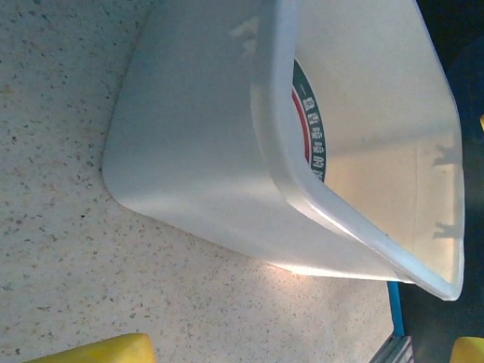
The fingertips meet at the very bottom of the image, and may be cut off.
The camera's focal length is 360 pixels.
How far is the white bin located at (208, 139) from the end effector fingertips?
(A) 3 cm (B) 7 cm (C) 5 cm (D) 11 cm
D
